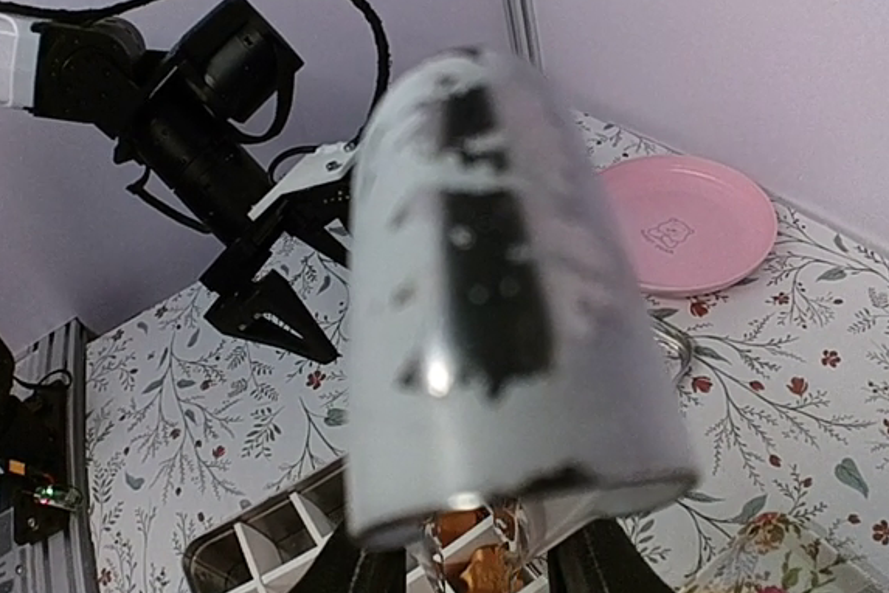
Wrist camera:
Q: What's the spacing between the jaw tips and the pink plate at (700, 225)?
1) 17.7 cm 2) 43.5 cm 3) 11.3 cm 4) 27.7 cm
A: 2
